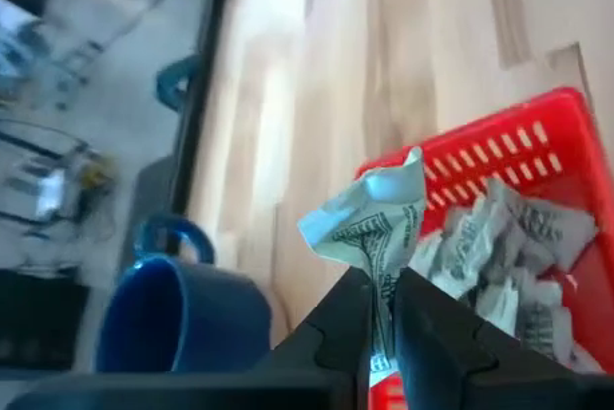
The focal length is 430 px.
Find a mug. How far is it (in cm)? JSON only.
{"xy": [185, 324], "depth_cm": 23.5}
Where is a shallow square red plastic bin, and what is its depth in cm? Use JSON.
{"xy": [530, 145], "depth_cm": 20.3}
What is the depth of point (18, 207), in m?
2.838
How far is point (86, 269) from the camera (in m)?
2.503
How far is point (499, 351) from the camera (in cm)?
6.4
